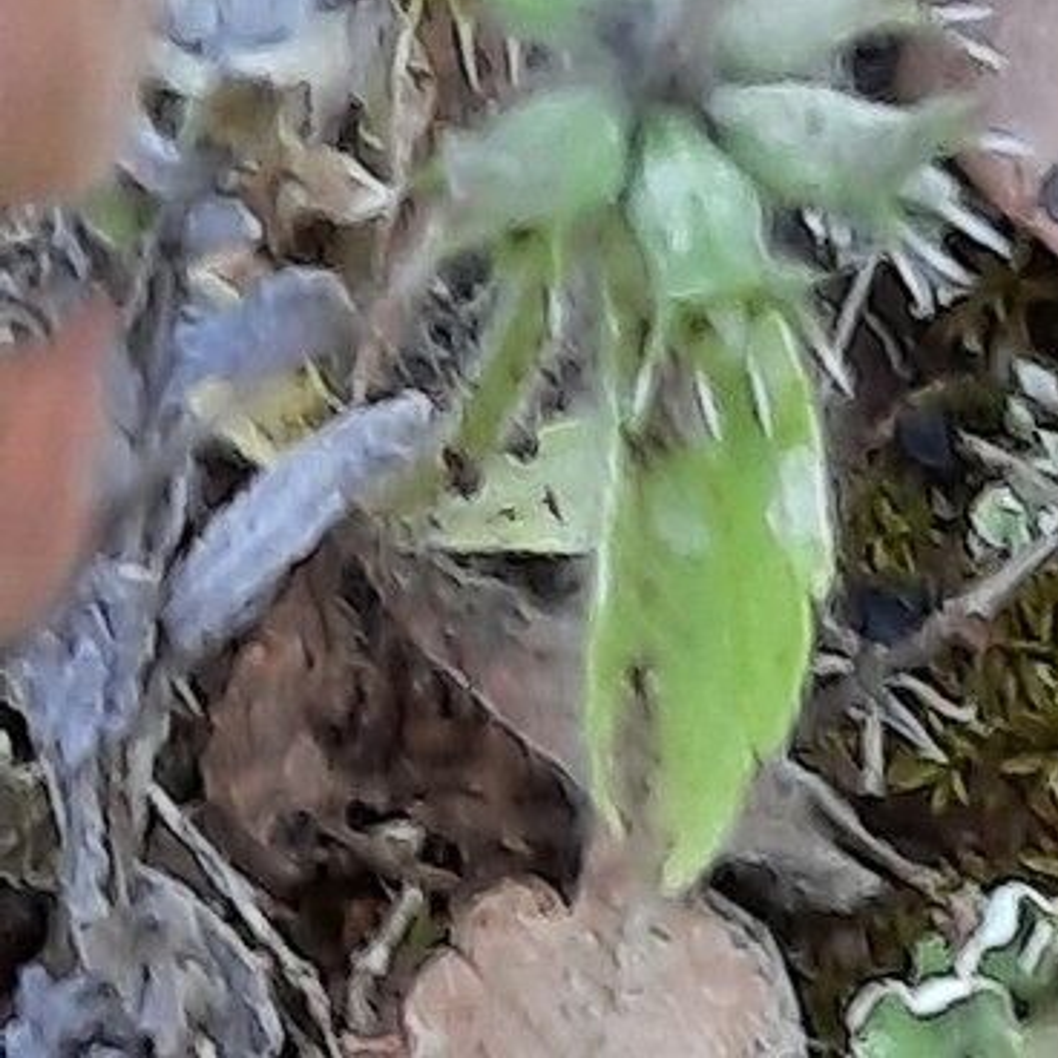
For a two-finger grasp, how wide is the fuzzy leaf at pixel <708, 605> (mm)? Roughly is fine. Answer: 6
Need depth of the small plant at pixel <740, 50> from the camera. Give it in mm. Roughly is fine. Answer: 144
